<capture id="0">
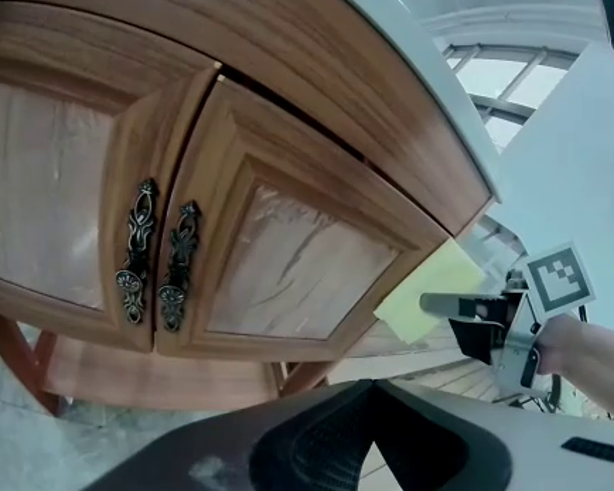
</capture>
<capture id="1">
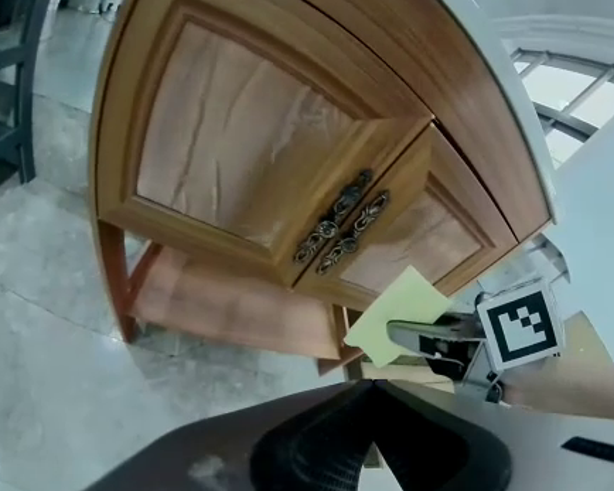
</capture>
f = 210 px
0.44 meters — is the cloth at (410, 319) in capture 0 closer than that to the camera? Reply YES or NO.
YES
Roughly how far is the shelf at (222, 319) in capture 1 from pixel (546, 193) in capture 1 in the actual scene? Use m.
around 0.667 meters
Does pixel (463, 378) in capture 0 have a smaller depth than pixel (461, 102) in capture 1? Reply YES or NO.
NO
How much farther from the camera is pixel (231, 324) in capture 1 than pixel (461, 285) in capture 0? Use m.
0.283 meters
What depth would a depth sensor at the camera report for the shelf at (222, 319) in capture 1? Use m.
around 0.499 meters
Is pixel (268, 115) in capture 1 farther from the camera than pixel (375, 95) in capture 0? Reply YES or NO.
YES
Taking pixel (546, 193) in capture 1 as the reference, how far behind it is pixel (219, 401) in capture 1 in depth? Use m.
around 0.288 meters
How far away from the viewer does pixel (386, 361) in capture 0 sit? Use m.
around 0.688 meters
